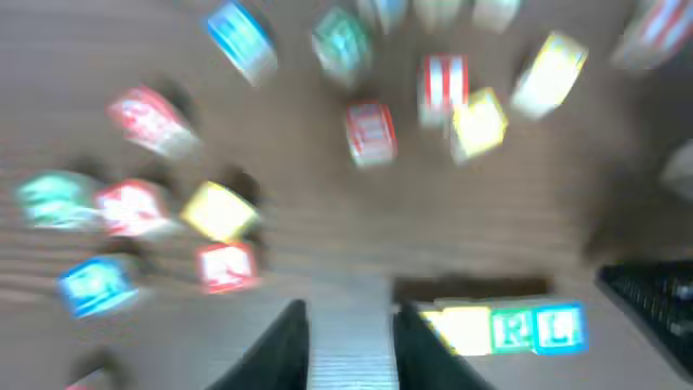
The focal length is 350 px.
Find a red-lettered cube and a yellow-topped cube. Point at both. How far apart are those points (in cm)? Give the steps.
Red-lettered cube: at (224, 259), depth: about 23.0 cm
Yellow-topped cube: at (220, 215), depth: about 23.4 cm
Difference across the image: about 2.9 cm
Depth difference = 23.4 - 23.0 = 0.4 cm
Distance = sqrt(difference across the image^2 + depth difference^2) = sqrt(2.9^2 + 0.4^2) = 2.9 cm
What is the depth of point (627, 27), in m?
0.28
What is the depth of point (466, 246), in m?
0.26
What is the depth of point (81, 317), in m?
0.26
